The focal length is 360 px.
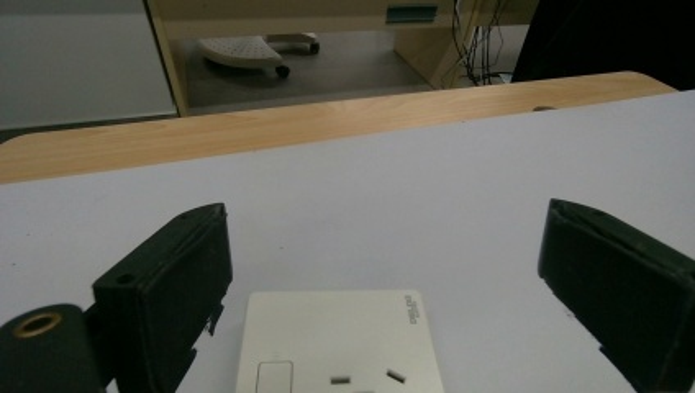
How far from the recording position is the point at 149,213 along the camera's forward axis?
0.753 feet

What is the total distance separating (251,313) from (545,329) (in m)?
0.158

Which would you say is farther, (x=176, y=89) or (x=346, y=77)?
(x=346, y=77)

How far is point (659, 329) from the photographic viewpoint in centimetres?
6.3

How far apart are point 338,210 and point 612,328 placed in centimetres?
18.6

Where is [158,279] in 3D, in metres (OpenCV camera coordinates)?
(-0.033, 0.015, 0.063)

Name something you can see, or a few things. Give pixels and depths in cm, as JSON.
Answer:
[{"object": "white power strip", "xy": [341, 343], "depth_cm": 15.5}]

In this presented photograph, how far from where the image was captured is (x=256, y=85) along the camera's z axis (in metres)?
1.625

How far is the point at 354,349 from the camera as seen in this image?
15.4 cm

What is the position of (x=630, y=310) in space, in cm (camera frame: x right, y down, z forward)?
(5.5, 2.2, 6.8)

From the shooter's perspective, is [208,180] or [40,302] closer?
[40,302]

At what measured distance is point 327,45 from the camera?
6.672 feet

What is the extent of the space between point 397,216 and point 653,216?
202 millimetres

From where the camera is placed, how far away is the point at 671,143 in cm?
35.5

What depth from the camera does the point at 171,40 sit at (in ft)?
3.767

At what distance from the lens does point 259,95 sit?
1563mm

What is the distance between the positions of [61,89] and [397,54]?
158.3 centimetres

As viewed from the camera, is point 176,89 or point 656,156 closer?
point 656,156
